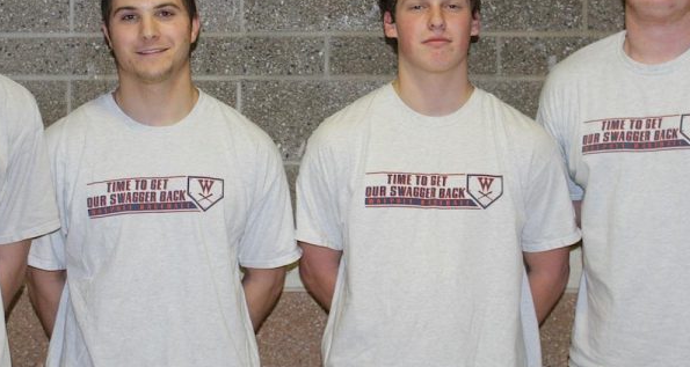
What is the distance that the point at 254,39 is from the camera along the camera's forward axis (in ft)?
10.7

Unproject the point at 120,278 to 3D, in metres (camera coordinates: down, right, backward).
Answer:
(0.24, -0.56, -2.49)

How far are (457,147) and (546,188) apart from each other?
26 centimetres

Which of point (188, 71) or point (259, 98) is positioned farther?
point (259, 98)

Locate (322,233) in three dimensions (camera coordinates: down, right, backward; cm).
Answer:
(13, -6, -268)

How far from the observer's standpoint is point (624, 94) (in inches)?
105

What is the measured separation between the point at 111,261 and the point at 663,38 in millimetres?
1557

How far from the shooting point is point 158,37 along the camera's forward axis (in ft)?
8.32

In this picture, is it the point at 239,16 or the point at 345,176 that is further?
the point at 239,16

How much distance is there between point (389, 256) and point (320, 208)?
25cm

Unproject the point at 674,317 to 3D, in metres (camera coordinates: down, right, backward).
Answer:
(0.34, 0.82, -2.56)

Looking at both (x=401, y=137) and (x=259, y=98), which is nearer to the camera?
(x=401, y=137)

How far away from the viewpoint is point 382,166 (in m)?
2.58

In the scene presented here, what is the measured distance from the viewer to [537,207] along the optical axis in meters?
2.66

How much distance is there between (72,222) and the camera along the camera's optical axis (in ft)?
8.38

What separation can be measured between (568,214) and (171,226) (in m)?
1.04

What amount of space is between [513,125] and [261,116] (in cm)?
95

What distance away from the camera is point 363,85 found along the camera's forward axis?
10.7 ft

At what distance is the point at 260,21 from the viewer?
10.6ft

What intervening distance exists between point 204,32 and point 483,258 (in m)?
1.27

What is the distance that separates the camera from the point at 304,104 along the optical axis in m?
3.26
